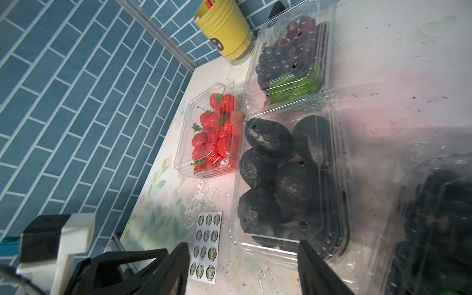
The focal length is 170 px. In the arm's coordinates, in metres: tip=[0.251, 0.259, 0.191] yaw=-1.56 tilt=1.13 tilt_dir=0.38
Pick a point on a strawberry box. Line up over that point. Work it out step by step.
Strawberry box: at (210, 135)
Where the gripper would land: (324, 255)
Offset right in the picture ≈ -0.160 m
Offset up in the picture ≈ 0.207 m
Picture right, in the arm's axes = (cos(yaw), sin(yaw)) = (cos(-1.56), sin(-1.56)) = (0.011, -1.000)
Picture up, in the arm's axes = (-sin(yaw), cos(yaw)) = (1.000, 0.011)
Move = offset right · picture right + offset up · picture up = -0.160 · (0.011, -1.000) + 0.207 · (1.000, 0.011) = (0.205, 0.162) m
New position = tip + move = (0.251, 0.259) + (0.205, 0.162) = (0.456, 0.421) m
Distance to move = √(0.205² + 0.162²) = 0.261 m
Lined up before the move (within 0.02 m)? 0.261 ≥ 0.02, so no
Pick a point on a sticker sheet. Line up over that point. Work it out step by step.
Sticker sheet: at (204, 252)
Where the gripper would land: (324, 255)
Offset right in the picture ≈ -0.229 m
Offset up in the picture ≈ 0.005 m
Picture right, in the arm's axes = (cos(yaw), sin(yaw)) = (cos(-1.56), sin(-1.56)) = (0.011, -1.000)
Picture up, in the arm's axes = (-sin(yaw), cos(yaw)) = (1.000, 0.011)
Move = offset right · picture right + offset up · picture up = -0.229 · (0.011, -1.000) + 0.005 · (1.000, 0.011) = (0.002, 0.229) m
New position = tip + move = (0.251, 0.259) + (0.002, 0.229) = (0.253, 0.488) m
Distance to move = √(0.002² + 0.229²) = 0.229 m
Lined up before the move (within 0.02 m)? 0.229 ≥ 0.02, so no
